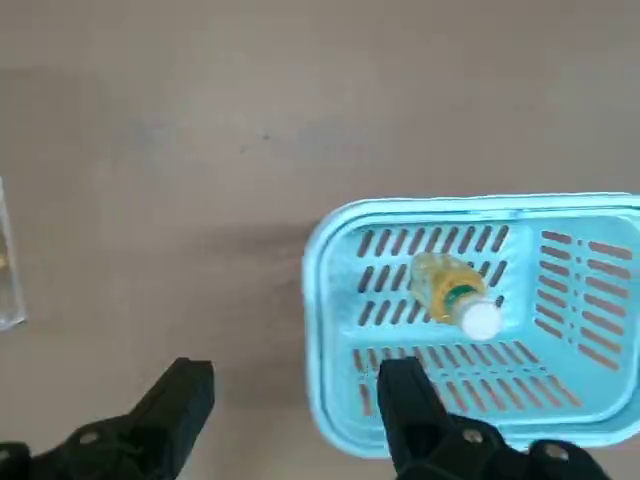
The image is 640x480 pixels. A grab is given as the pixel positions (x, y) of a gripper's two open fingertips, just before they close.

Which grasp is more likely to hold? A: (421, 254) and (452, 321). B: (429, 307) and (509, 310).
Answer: B

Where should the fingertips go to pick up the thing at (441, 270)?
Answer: [[446, 330], [490, 283]]

